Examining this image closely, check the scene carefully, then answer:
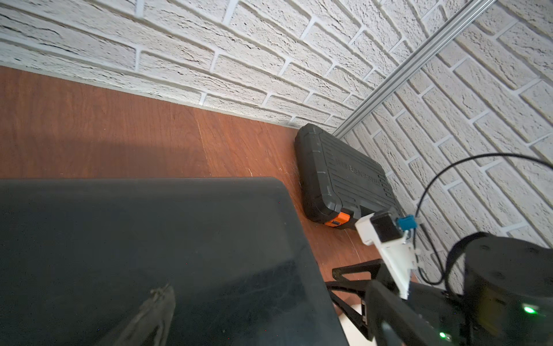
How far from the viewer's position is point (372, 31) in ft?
1.604

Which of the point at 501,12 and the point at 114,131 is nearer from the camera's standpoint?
the point at 114,131

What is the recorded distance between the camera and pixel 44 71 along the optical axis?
31.3 centimetres

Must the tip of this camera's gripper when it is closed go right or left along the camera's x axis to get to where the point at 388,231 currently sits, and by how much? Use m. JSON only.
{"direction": "right", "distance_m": 0.144}

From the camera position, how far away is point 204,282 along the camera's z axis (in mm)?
112

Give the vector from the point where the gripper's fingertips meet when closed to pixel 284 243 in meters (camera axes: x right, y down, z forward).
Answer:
(0.010, -0.001, 0.064)

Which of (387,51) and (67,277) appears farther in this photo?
(387,51)

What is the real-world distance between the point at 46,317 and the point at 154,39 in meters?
0.404

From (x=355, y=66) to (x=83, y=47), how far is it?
61.4cm

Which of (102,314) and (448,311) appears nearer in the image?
(102,314)

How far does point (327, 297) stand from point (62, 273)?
0.161 metres

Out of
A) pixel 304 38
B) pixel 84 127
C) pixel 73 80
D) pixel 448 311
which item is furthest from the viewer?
pixel 304 38

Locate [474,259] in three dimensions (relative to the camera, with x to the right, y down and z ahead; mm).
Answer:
(185, 69, 177)

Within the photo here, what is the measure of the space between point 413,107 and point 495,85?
0.582ft

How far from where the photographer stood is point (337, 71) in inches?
21.92

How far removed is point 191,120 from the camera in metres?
0.417

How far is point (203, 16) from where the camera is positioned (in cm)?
33.9

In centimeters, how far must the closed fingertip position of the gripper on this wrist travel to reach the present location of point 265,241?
5.5

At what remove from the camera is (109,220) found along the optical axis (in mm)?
103

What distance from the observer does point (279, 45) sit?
43.2cm

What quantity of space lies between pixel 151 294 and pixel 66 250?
42mm

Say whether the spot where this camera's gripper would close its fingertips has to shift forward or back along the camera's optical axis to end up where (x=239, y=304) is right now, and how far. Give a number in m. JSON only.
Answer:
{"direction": "forward", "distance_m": 0.022}

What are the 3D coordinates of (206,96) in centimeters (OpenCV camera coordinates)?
(-15.9, -18.5, 46.7)

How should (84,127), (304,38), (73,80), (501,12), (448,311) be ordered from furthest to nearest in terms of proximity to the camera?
1. (501,12)
2. (304,38)
3. (73,80)
4. (84,127)
5. (448,311)

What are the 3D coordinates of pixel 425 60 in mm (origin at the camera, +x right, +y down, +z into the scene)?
(477, -342, 601)

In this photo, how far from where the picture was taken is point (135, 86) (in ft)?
1.288

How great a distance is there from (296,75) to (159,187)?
1.609 ft
